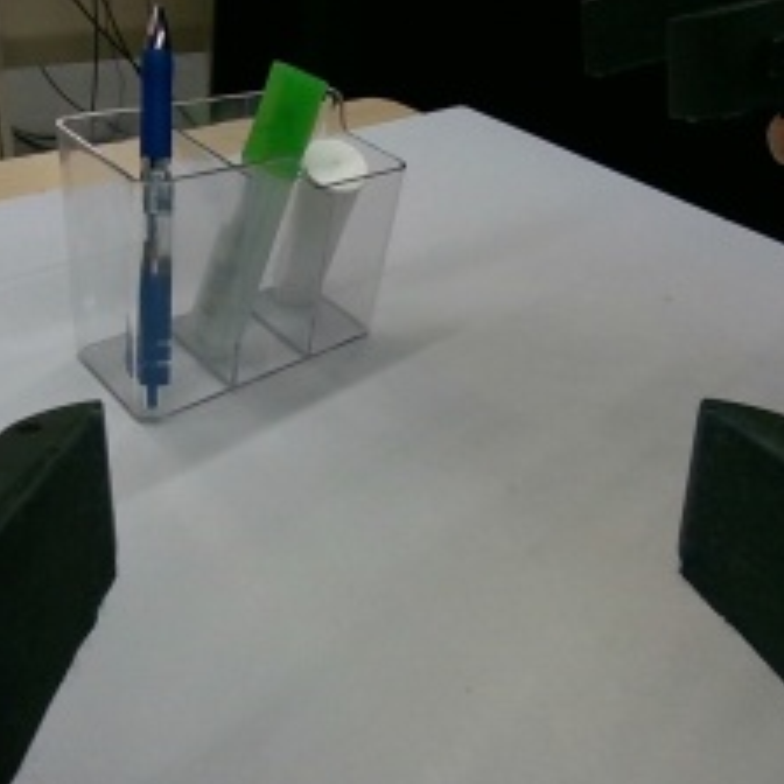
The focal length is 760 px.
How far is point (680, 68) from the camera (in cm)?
17.5
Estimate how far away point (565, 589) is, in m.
0.259
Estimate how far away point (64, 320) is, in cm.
34.2
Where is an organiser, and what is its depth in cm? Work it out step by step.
Location: (281, 239)
Edges: (70, 272), (390, 232)
Size in pixels = sqrt((390 - 70)^2 + (272 - 232)^2) = 322 px
True size ≈ 13.1 cm
Distance from the camera = focal length * true size / size in pixels = 760 * 13.1 / 322 = 30.9 cm
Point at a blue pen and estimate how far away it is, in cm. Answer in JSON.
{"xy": [155, 131], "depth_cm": 27.4}
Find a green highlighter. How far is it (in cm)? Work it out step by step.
Location: (295, 92)
Edges: (205, 358), (301, 73)
Size in pixels = sqrt((301 - 205)^2 + (358 - 73)^2) = 301 px
True size ≈ 11.3 cm
Distance from the camera = focal length * true size / size in pixels = 760 * 11.3 / 301 = 28.5 cm
